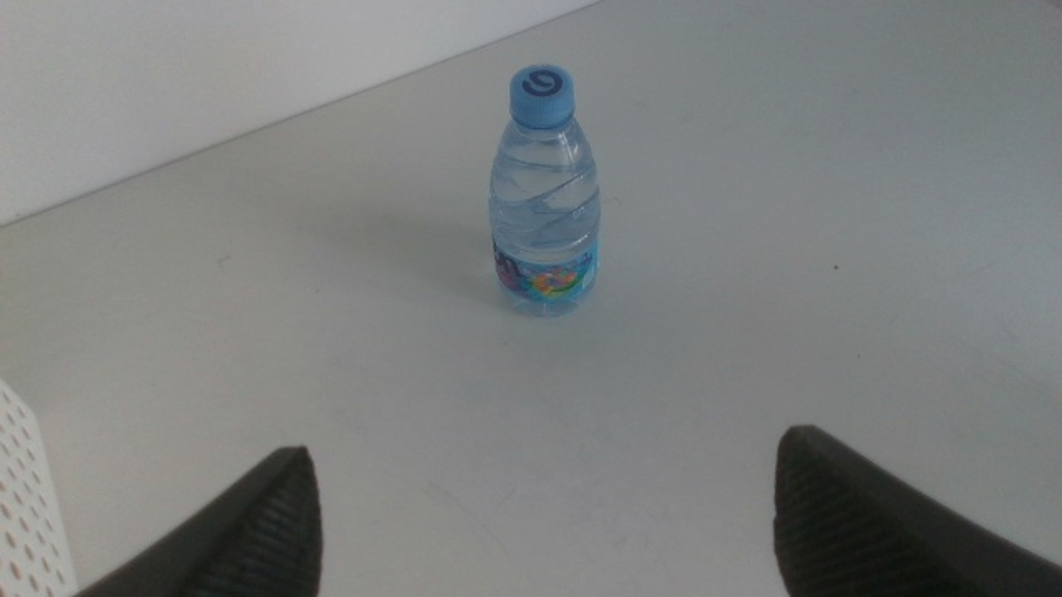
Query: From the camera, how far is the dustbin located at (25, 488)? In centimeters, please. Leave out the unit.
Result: 39.3
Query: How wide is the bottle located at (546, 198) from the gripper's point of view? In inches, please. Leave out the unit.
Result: 2.4
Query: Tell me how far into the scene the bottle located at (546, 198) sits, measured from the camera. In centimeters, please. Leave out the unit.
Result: 40.4
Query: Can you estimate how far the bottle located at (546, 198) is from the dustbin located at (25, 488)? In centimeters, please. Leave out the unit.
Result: 31.3
